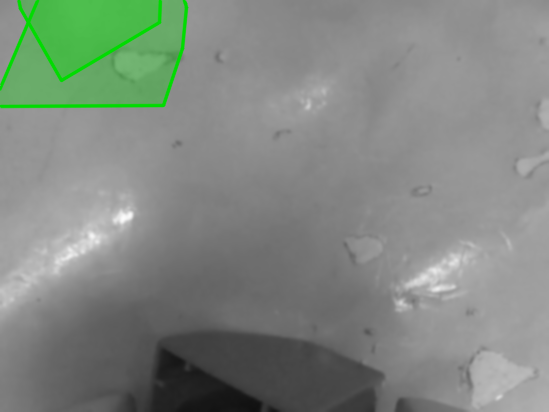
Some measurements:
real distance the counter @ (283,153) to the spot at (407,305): 40 millimeters.
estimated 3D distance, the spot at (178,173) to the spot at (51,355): 42 millimeters.
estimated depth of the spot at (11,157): 85 millimeters.
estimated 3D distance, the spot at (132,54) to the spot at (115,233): 32 millimeters.
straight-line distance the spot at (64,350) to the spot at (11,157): 37 millimeters.
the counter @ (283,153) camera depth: 93 millimeters.
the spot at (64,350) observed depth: 89 millimeters.
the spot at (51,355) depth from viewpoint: 89 millimeters.
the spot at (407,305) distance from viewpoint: 100 millimeters.
